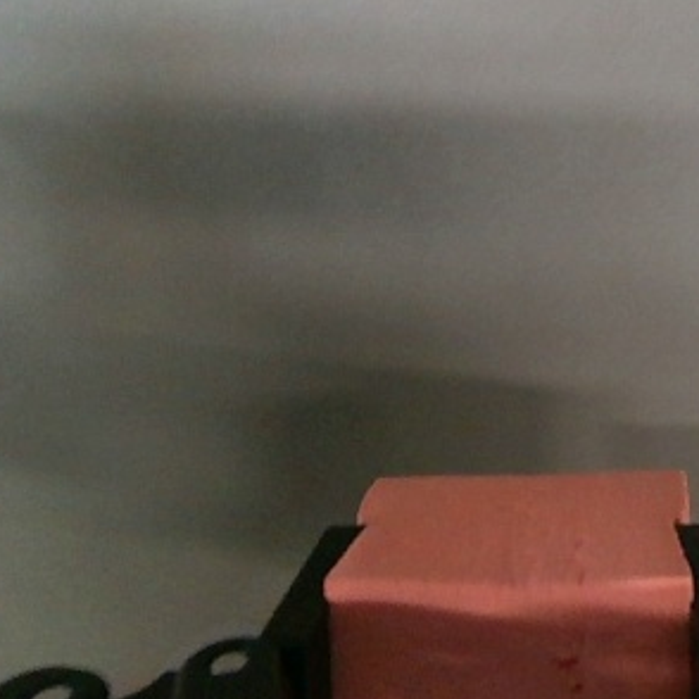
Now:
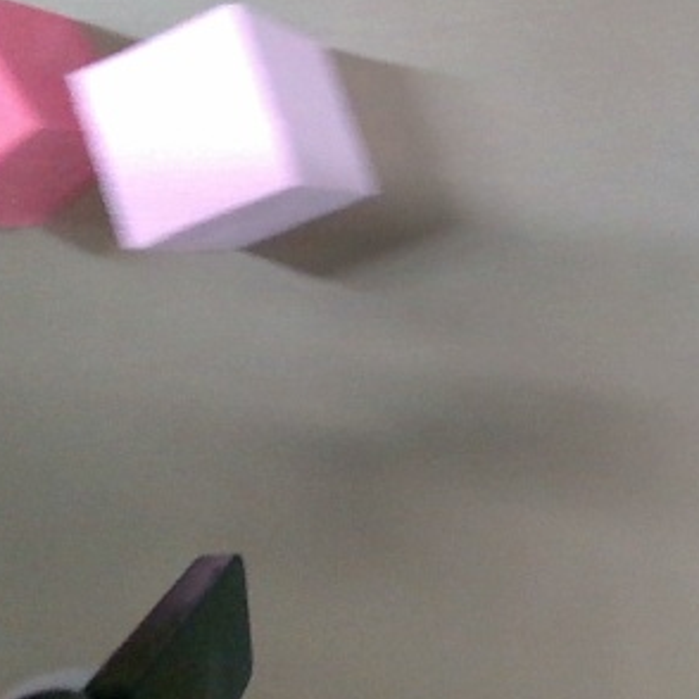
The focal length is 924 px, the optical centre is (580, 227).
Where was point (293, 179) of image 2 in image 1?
out of view
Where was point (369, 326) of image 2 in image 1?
out of view
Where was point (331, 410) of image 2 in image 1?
out of view
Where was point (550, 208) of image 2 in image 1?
out of view
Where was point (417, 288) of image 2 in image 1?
out of view
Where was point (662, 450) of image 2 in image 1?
out of view
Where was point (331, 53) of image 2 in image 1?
out of view
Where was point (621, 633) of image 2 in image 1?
out of view
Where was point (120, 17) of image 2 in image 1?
out of view
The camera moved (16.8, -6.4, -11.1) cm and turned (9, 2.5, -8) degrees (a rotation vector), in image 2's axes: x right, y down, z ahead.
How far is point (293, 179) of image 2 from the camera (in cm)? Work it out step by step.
In image 1: out of view, so can't triangulate
Depth by eye ~ 27.7 cm
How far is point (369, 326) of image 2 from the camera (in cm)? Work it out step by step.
In image 1: out of view, so can't triangulate
Depth by eye ~ 33.5 cm
